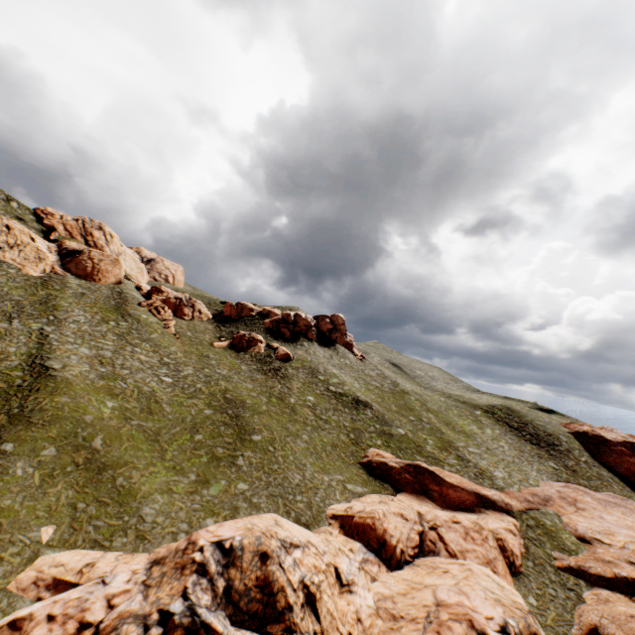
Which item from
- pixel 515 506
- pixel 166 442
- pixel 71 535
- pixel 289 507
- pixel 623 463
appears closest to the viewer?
pixel 71 535

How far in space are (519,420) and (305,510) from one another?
53.3 metres

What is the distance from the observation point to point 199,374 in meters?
46.0

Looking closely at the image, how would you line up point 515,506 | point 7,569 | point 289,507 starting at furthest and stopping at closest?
1. point 515,506
2. point 289,507
3. point 7,569

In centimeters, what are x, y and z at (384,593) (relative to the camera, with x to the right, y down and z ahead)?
(465, 1920, 2206)

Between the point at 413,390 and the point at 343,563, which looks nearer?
the point at 343,563

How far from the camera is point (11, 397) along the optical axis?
93.7 feet

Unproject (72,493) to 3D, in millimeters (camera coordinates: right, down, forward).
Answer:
(-17934, 12914, 23281)

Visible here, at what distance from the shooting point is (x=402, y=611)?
819 inches

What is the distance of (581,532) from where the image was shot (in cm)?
3600

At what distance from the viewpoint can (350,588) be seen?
21.7m

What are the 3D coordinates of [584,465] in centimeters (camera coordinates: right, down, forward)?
(4548, 2523, 5400)

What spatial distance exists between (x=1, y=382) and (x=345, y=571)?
114 feet

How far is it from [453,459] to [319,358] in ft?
95.6

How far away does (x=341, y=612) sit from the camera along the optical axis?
19328 millimetres

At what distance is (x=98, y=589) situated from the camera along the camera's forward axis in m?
15.2

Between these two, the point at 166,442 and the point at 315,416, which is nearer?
the point at 166,442

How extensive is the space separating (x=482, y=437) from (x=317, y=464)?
35.0 m

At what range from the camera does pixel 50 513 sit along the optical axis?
21609 mm

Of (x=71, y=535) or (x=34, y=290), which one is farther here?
(x=34, y=290)

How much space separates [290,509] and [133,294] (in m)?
48.5

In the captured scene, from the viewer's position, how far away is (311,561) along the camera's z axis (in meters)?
19.4

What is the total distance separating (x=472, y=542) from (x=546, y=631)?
692 cm
